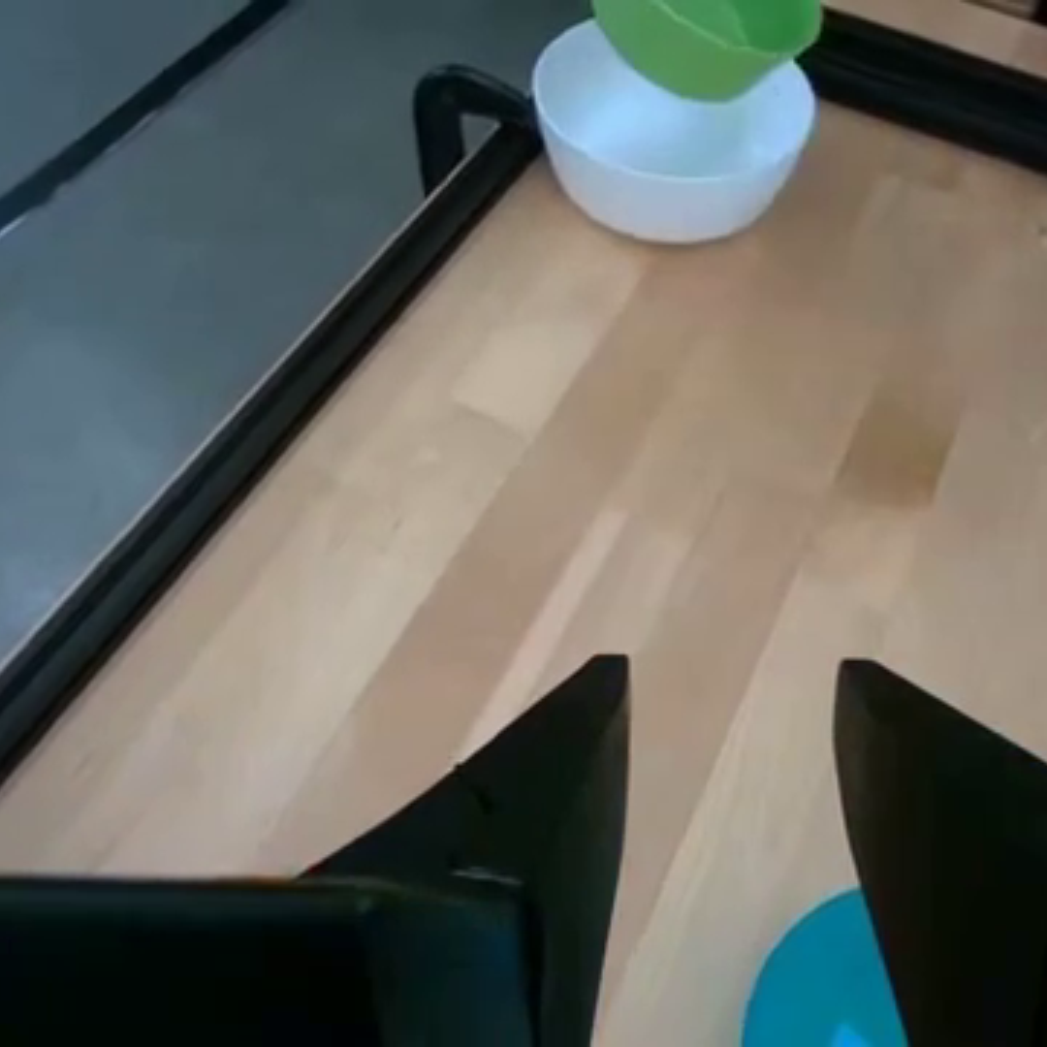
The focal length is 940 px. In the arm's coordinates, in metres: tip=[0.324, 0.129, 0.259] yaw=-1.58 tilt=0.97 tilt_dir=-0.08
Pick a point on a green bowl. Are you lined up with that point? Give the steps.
Green bowl: pixel (702, 45)
Going straight down, the gripper lands at: (601, 1029)
Gap right in the image ≈ 0.031 m
Gap up in the image ≈ 0.401 m
Image right, in the arm's axes = (cos(yaw), sin(yaw)) = (cos(-1.58), sin(-1.58)) = (-0.009, -1.000)
Image up, in the arm's axes = (-sin(yaw), cos(yaw)) = (1.000, -0.009)
Move = gap right × image right + gap up × image up = 0.031 × (-0.009, -1.000) + 0.401 × (1.000, -0.009) = (0.401, -0.035) m
New position = tip + move = (0.324, 0.129) + (0.401, -0.035) = (0.725, 0.094) m
Distance to move = √(0.401² + (-0.035)²) = 0.403 m
Lined up (within 0.02 m)? 0.403 ≥ 0.02, so no
